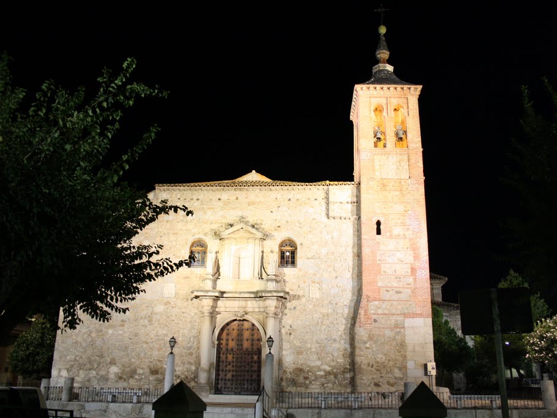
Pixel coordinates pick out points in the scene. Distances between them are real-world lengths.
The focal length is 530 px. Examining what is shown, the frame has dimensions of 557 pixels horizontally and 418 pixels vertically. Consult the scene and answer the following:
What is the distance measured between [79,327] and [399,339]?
507 inches

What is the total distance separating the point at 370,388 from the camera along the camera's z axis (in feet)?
62.3

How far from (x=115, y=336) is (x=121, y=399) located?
3.08m

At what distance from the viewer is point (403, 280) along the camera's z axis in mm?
20151

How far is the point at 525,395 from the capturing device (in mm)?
21296

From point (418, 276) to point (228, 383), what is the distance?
8.38 m

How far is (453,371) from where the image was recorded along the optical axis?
30374mm

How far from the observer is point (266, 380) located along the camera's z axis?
1716 cm

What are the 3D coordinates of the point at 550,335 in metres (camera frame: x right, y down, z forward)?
(12.92, 5.98, 24.97)

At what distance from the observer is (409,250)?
20523 millimetres

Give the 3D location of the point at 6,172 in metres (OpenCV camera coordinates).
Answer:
(-4.65, -0.63, 9.09)

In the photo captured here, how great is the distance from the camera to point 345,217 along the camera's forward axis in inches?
856

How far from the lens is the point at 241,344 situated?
21.0m

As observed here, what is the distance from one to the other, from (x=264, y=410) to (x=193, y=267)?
7.51 m

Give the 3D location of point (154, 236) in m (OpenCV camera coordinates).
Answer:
(-5.24, 1.16, 22.40)

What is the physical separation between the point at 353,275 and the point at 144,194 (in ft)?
35.9

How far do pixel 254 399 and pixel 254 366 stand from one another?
4.73 feet

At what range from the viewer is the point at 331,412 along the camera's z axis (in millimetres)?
16389
